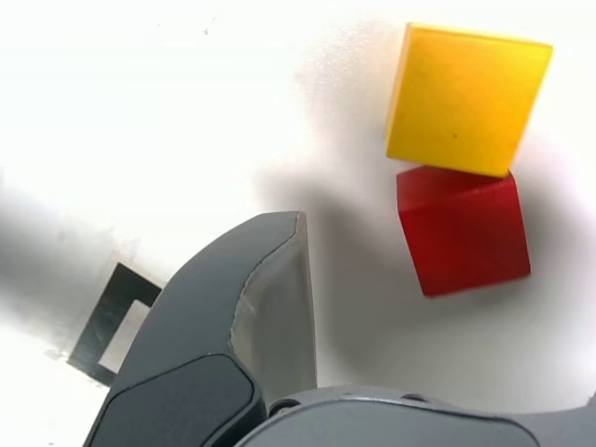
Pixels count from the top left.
depth at the yellow cube seen at 465,89 (inches):
5.1
viewer distance to the small red block seen at 461,219 (inches):
6.1
breadth of the yellow cube seen at 465,89 (inches):
1.6
